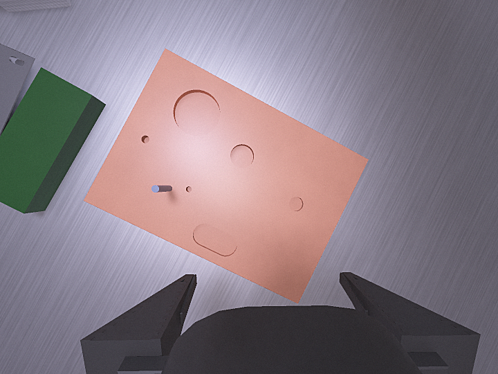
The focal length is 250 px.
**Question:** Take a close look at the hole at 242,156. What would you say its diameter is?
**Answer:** Roughly 0.8 in.

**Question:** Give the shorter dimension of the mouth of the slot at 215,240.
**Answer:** Roughly 0.8 in.

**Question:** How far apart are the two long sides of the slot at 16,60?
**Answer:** Roughly 0.2 in.

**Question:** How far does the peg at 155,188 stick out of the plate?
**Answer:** Roughly 1.7 in.

